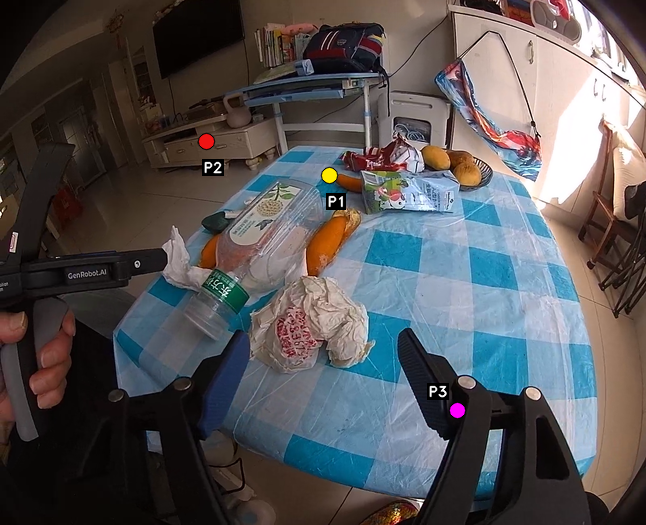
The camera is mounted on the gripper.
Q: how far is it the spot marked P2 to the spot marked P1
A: about 161.1 cm
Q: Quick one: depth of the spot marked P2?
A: about 148.8 cm
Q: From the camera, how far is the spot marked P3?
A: about 6.1 cm
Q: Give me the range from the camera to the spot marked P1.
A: about 38.5 cm
